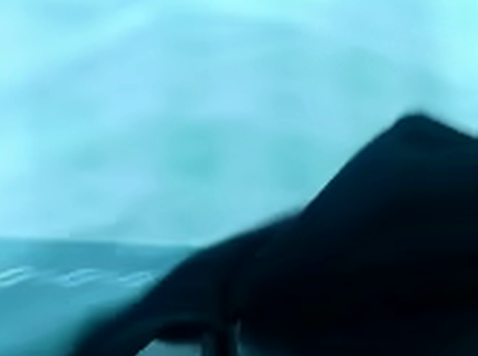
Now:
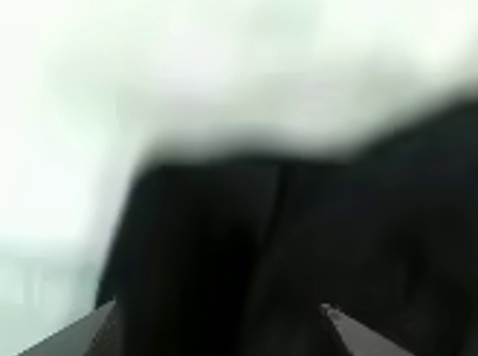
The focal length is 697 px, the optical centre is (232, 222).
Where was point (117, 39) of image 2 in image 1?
out of view
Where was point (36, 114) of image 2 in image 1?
out of view
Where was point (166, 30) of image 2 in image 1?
out of view
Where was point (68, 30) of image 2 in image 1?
out of view
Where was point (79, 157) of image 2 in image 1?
out of view
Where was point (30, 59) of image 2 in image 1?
out of view
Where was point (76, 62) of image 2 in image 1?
out of view
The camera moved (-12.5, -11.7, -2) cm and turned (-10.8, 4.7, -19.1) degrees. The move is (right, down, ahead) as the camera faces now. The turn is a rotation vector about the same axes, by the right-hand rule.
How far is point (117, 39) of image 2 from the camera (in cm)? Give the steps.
Same point in image 1: out of view, so can't triangulate
Depth ≈ 25.0 cm
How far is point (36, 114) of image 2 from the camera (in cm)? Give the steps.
Same point in image 1: out of view, so can't triangulate
Depth ≈ 23.8 cm
